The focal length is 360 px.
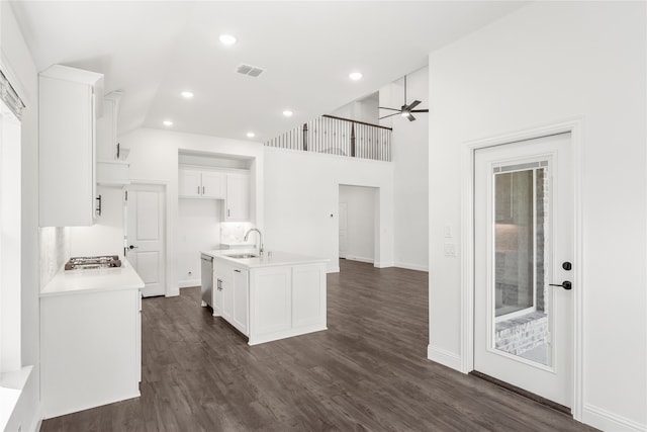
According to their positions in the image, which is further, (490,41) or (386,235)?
(386,235)

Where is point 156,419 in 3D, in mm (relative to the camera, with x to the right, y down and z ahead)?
(-1207, 1466, 2572)

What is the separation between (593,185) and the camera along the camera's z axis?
2.47 m

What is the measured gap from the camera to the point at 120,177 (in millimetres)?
3725

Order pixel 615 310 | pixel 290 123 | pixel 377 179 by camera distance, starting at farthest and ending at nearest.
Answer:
pixel 377 179 → pixel 290 123 → pixel 615 310

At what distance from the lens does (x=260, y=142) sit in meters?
7.63

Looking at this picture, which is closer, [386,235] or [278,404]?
[278,404]

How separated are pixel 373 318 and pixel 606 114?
3.63 m

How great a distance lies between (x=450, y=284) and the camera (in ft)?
11.3

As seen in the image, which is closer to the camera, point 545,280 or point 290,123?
point 545,280

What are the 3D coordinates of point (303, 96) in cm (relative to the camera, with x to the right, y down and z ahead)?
(-27, -162, 484)

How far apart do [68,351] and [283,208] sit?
6.02 meters

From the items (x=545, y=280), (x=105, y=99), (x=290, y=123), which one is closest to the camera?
(x=545, y=280)

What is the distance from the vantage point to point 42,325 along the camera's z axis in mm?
2592

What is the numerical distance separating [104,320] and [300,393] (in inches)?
65.6

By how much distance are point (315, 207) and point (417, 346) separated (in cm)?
551

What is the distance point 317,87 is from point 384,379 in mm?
3424

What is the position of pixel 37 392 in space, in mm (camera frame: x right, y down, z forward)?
(-1995, 1229, 2490)

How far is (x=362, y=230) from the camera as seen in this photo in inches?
467

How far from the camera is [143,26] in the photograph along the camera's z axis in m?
2.68

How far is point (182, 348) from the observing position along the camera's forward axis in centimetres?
394

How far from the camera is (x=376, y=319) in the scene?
5.04 m

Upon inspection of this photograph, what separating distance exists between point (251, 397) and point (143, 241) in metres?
4.66
